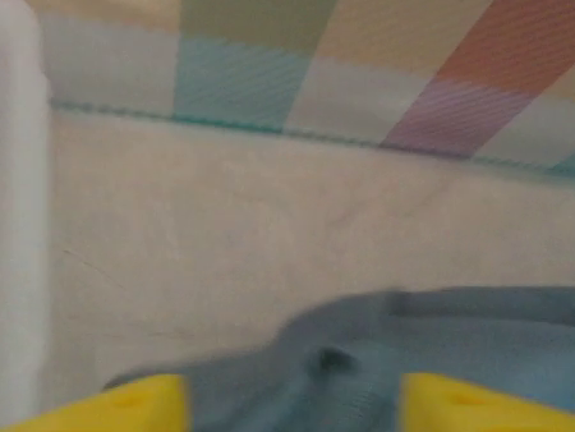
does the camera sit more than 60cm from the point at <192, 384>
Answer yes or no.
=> No
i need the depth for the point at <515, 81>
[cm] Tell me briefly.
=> 34.7cm or so.
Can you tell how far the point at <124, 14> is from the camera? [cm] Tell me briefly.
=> About 29.1cm from the camera.
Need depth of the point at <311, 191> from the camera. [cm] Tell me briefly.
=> Looks like 37.6cm.
